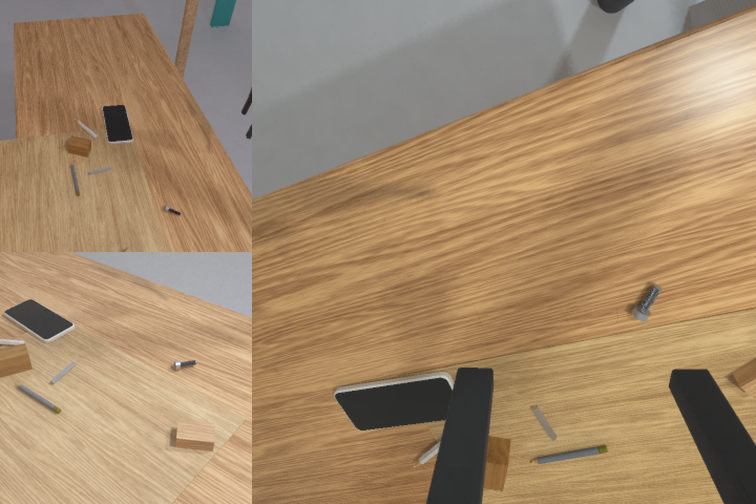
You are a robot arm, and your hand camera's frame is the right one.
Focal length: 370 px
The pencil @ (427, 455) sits 45.1cm from the camera.
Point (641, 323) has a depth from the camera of 34.0cm.
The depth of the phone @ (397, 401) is 41.1cm.
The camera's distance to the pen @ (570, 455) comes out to 42.8cm.
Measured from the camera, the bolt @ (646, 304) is 31.8cm away.
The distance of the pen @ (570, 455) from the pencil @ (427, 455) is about 17.3cm.
